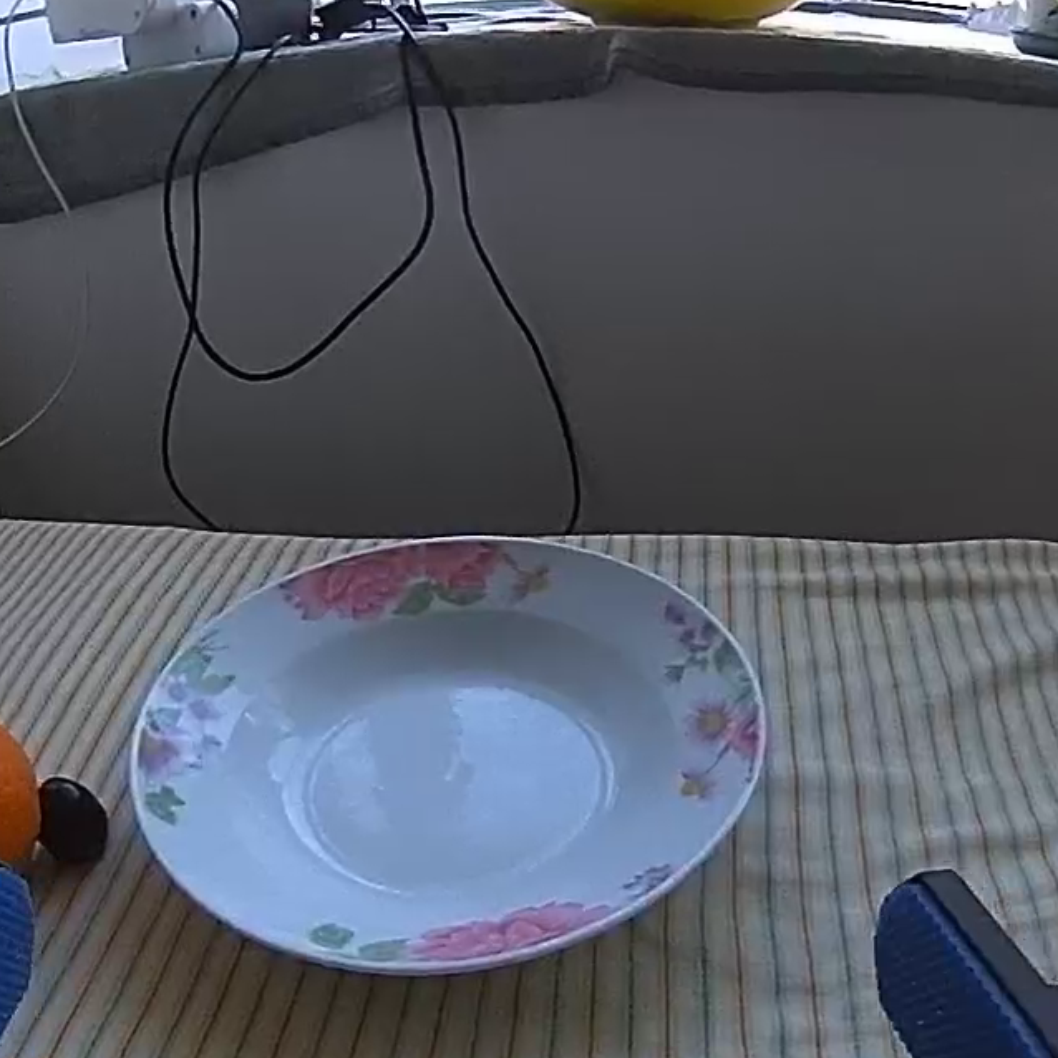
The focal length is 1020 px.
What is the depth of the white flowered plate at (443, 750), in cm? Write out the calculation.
Real size ≈ 17.3 cm
Opposite edges: (131, 756), (761, 756)
Size in pixels = 761 - 131 = 630 px
Distance = focal length · real size / size in pixels = 1020 · 17.3 / 630 = 28.0 cm
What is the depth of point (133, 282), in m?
0.588
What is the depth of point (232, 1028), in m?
0.233
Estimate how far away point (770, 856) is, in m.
0.266
